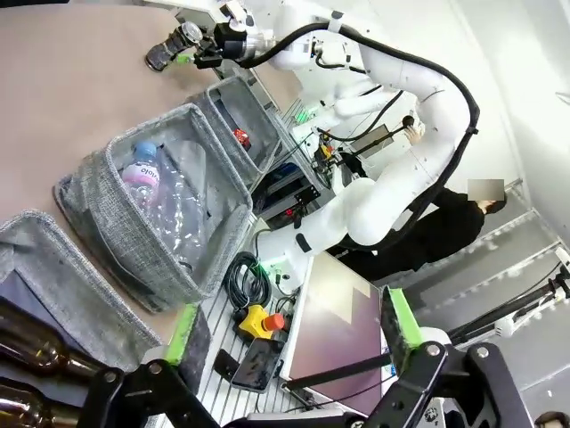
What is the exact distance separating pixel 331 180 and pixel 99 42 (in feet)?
5.979

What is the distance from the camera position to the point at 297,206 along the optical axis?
7.620 ft

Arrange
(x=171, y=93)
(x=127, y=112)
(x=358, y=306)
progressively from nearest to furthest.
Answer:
(x=127, y=112) → (x=171, y=93) → (x=358, y=306)

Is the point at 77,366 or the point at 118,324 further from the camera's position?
the point at 118,324

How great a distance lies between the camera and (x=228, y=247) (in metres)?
0.483

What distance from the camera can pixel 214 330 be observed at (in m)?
0.675

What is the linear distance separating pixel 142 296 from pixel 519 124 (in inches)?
152.11

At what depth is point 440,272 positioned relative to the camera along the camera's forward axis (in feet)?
11.122

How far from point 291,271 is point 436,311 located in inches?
106.66

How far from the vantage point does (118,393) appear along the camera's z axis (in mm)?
79

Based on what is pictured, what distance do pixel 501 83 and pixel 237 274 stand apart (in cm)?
352.1

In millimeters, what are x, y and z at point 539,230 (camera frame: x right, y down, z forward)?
(2814, 128, 2797)

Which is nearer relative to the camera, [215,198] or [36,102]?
[36,102]

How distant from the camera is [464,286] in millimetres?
2993

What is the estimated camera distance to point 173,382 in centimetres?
8.6

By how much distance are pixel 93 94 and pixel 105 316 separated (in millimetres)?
367

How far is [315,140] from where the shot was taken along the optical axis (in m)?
2.027

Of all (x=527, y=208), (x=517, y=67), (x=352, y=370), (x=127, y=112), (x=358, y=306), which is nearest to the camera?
(x=127, y=112)

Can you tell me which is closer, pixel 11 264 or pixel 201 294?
pixel 11 264

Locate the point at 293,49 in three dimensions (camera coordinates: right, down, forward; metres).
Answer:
(0.019, -0.385, 0.667)

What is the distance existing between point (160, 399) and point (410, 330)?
85mm

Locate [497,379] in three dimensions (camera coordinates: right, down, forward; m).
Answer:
(0.061, 0.046, 0.070)

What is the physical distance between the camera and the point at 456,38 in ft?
9.000
